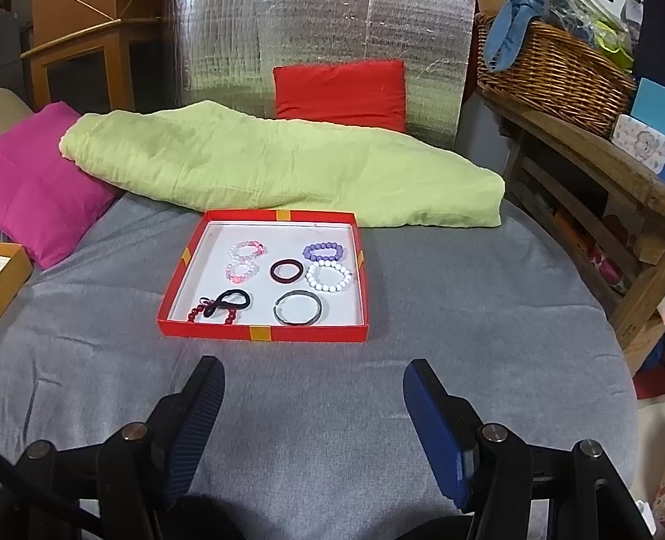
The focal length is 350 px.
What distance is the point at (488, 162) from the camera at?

~118.6cm

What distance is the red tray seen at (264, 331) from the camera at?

~40.9cm

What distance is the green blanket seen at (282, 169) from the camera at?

~63.0cm

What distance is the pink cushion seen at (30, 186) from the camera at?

~49.0cm

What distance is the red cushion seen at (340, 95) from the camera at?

~98.1cm

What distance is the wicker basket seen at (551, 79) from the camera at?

~60.1cm

